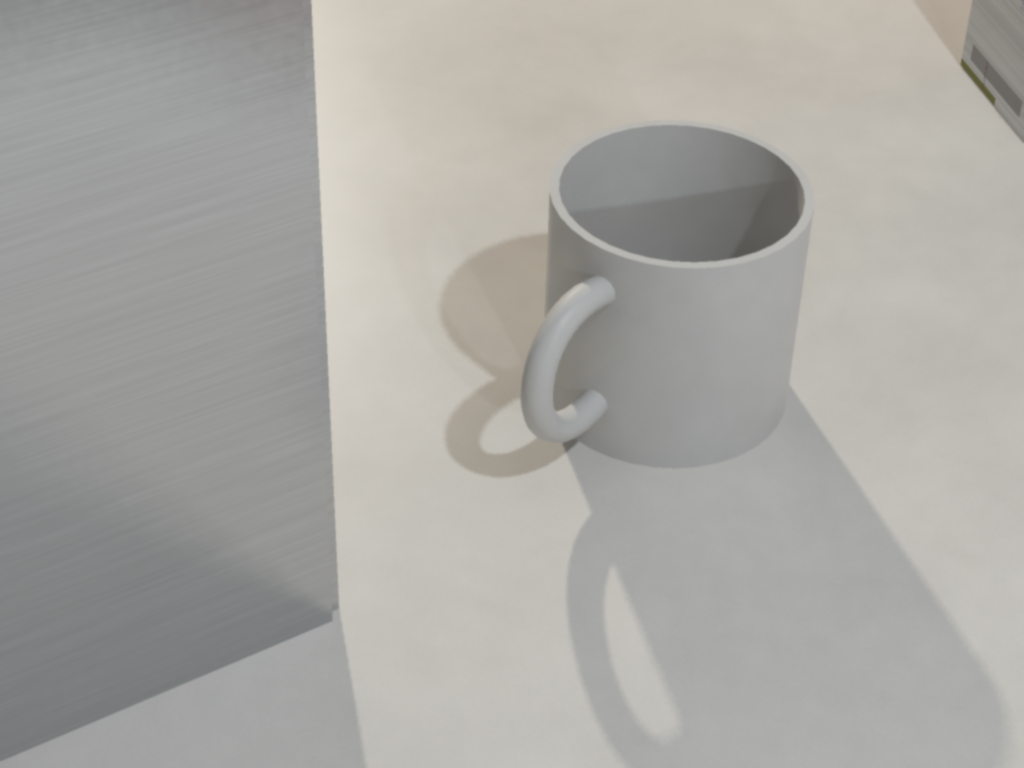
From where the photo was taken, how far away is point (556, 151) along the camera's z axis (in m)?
0.794

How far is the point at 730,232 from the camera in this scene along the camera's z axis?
2.229ft

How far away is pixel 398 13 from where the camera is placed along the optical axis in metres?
0.877

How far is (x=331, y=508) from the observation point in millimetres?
570

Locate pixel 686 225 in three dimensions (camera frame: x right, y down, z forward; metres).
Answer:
(0.060, -0.054, 0.685)

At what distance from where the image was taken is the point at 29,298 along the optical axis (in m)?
0.468

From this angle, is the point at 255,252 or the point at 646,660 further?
the point at 646,660

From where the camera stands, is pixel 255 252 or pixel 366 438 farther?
pixel 366 438

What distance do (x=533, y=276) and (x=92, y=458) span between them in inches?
10.10

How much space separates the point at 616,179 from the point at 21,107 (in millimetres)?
271

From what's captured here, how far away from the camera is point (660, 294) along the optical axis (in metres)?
0.605

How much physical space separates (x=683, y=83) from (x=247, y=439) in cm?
36.4

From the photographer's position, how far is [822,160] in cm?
79.3

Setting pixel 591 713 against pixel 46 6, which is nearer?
pixel 46 6

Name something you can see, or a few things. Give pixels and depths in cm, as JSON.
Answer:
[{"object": "mug", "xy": [664, 322], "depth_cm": 61.2}]

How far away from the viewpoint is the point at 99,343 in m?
0.486

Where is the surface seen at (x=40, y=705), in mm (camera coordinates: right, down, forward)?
(-128, 87, 545)

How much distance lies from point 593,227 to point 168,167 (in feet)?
0.764
